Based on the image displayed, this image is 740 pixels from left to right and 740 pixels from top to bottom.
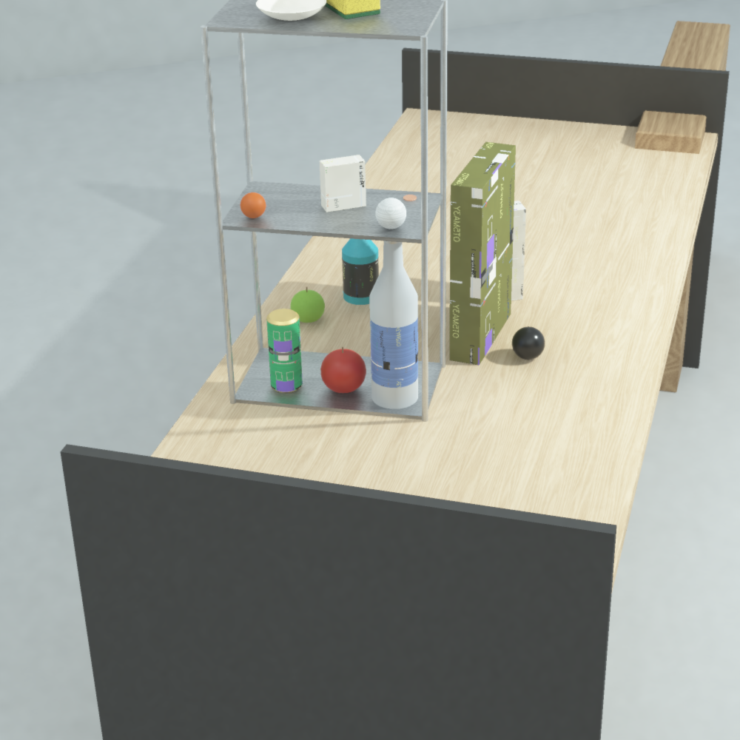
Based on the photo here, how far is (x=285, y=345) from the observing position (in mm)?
2456

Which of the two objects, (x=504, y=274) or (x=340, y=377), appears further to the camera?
(x=504, y=274)

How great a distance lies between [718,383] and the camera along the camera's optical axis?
3.721 meters

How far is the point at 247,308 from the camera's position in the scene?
13.484ft

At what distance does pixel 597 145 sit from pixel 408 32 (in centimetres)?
137.1

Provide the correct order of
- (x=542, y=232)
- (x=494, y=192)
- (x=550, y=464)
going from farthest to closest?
(x=542, y=232), (x=494, y=192), (x=550, y=464)

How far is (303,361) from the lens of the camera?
2.596m

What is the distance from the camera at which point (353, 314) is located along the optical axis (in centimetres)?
275.5

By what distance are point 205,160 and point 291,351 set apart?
8.764ft

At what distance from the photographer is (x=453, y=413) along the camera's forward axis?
8.052ft

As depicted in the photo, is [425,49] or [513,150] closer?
[425,49]

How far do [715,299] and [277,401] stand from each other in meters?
1.963

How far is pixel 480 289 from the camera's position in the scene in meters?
2.512

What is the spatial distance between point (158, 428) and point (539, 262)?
1124 millimetres

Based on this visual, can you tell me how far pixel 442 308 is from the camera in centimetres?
252.3

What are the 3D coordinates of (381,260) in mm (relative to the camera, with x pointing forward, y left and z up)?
(2944, -22, 213)

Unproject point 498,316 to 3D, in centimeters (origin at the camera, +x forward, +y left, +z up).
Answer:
(265.5, -22.5, 9.4)

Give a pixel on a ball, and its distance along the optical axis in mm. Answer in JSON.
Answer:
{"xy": [391, 213], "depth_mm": 2281}

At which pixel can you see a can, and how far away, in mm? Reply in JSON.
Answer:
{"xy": [284, 350], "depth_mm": 2461}
